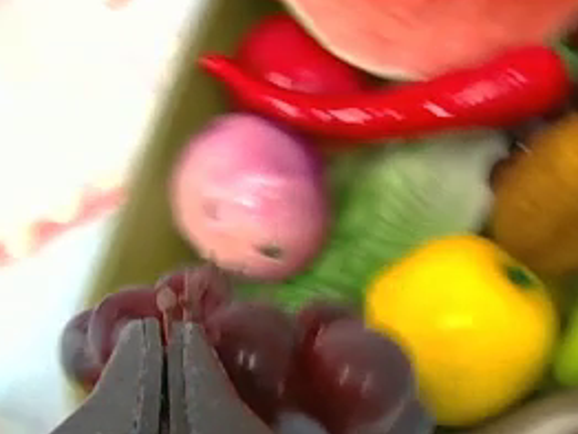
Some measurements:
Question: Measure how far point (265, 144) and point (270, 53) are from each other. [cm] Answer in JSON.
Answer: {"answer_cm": 4.8}

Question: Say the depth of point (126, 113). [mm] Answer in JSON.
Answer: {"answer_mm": 698}

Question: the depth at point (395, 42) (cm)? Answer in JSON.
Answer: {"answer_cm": 39.3}

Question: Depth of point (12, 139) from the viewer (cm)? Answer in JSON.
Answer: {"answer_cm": 70.9}

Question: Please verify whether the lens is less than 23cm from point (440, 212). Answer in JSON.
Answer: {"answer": false}

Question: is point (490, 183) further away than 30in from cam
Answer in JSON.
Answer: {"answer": false}

